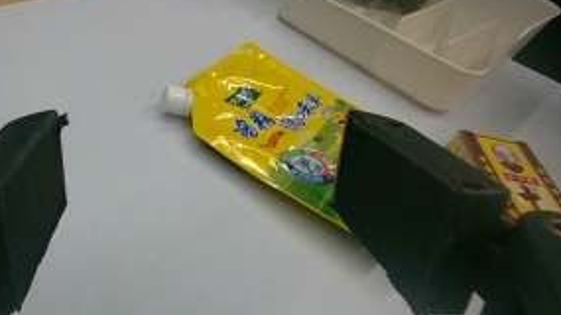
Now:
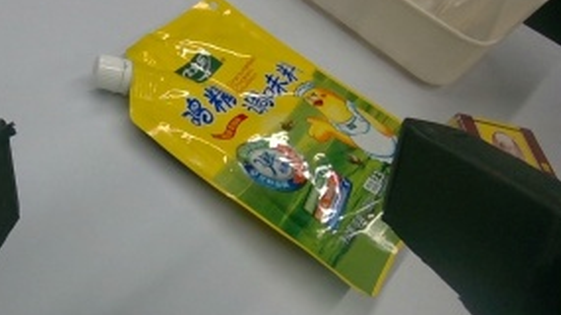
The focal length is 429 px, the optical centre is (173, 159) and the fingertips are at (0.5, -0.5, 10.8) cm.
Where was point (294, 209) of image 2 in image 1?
[328, 197]
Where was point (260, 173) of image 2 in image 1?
[299, 171]
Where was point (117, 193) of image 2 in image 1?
[187, 188]
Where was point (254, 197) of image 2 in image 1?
[297, 188]
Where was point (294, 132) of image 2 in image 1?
[324, 143]
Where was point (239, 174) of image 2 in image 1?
[283, 172]
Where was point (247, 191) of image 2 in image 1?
[290, 184]
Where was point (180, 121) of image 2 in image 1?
[232, 135]
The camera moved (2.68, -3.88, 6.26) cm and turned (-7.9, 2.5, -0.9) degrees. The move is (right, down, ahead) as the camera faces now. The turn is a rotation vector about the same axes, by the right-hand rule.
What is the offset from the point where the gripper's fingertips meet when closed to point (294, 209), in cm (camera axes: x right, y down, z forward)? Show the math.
Match in image 1: (328, 197)
Lens distortion: small
With the camera's turn undone = (328, 197) rotated by (7.9, -2.5, 0.9) degrees = (307, 140)
Disparity in y = 140 - 209 = -69 px
Pixels from centre = 140 - 159 = -19 px
Depth = (focal length * move down - pixels from centre * move ahead) / disparity = (429 * (-3.88) - (-19) * 6.26) / (-69) = (-1664.52 - (-118.94)) / (-69) = -1545.58 / (-69) = 22.4 cm
Right of the camera = (x - centre x) * depth / focal length = (294 - 173) * 22.4 / 429 = 6.3 cm
Down from the camera = (y - centre y) * depth / focal length = (209 - 159) * 22.4 / 429 = 2.6 cm
Offset = (right, down, depth) - fingertips = (6.3, 2.6, 22.4) - (0.5, -0.5, 10.8) = (5.8, 3.1, 11.6) cm
If I closed now, would that point be between the fingertips? no
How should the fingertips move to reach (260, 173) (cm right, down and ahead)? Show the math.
Match in image 1: (299, 171)
Lens distortion: small
With the camera's turn undone = (299, 171) rotated by (7.9, -2.5, 0.9) degrees = (280, 114)
Disparity in y = 114 - 173 = -59 px
Pixels from centre = 114 - 159 = -45 px
Depth = (focal length * move down - pixels from centre * move ahead) / disparity = (429 * (-3.88) - (-45) * 6.26) / (-59) = (-1664.52 - (-281.7)) / (-59) = -1382.82 / (-59) = 23.4 cm
Right of the camera = (x - centre x) * depth / focal length = (260 - 173) * 23.4 / 429 = 4.7 cm
Down from the camera = (y - centre y) * depth / focal length = (173 - 159) * 23.4 / 429 = 0.8 cm
Offset = (right, down, depth) - fingertips = (4.7, 0.8, 23.4) - (0.5, -0.5, 10.8) = (4.2, 1.3, 12.6) cm
If I closed now, would that point be between the fingertips? no
